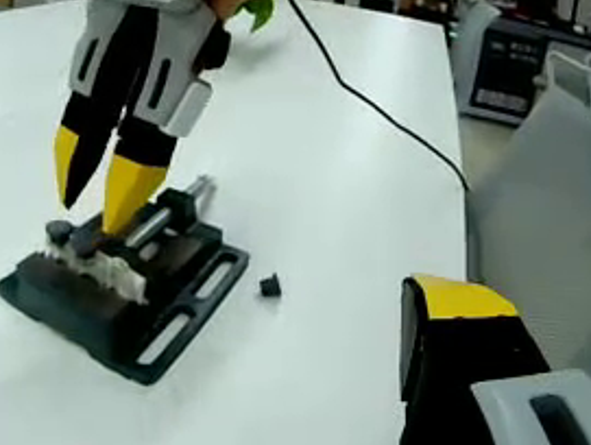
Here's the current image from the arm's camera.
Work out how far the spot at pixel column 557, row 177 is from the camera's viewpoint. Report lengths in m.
The spot at pixel column 557, row 177 sits about 0.393 m away.
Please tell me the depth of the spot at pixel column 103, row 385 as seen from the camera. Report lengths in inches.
The camera is 10.0 in from the spot at pixel column 103, row 385.
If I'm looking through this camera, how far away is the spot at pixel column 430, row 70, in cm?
Its depth is about 105.2 cm.
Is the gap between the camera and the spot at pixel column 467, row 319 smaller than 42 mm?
no
